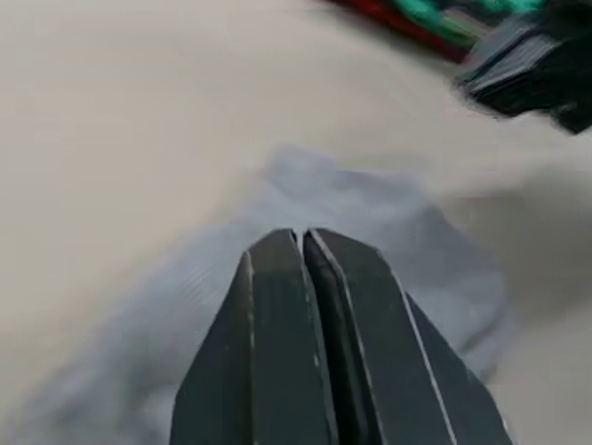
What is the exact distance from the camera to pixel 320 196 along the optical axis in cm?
23.3

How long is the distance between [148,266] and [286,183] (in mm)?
73

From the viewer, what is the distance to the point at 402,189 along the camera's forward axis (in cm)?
25.1

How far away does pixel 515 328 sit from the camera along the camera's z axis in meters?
0.221

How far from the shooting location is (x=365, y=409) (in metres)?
0.064

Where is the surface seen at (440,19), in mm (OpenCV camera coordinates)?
(86, -121, 396)

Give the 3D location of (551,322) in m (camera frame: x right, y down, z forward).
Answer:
(0.086, 0.033, 0.232)

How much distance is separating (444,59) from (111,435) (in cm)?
32.7

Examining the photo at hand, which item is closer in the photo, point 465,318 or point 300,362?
point 300,362

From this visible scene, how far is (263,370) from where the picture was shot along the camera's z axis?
0.212ft

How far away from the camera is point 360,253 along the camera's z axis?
8.2cm

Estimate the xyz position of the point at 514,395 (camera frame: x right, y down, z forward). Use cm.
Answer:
(6.3, 5.0, 19.9)

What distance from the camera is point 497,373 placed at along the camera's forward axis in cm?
20.2

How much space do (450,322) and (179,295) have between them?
3.38 inches

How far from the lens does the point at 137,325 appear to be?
0.156m

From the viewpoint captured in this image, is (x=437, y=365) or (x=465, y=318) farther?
(x=465, y=318)

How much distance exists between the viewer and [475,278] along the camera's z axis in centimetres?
22.8

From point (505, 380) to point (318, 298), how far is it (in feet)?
0.468

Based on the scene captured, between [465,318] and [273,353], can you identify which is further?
[465,318]

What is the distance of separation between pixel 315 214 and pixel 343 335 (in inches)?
6.05
